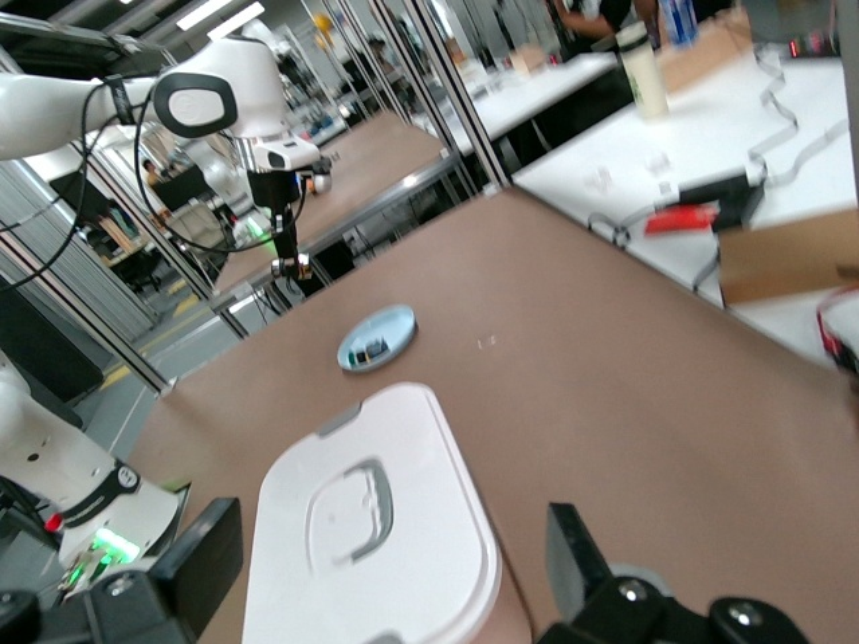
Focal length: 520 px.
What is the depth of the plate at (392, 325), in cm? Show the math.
Physical size ≈ 18.1 cm
Opposite edges: (341, 367), (413, 313)
Apparent size = √((413 − 341)² + (367 − 313)²) = 90 px
Depth = focal length × physical size ÷ apparent size = 520 × 18.1 ÷ 90 = 104.6 cm
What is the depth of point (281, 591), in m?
0.453
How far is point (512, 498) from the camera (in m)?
0.609
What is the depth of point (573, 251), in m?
0.984
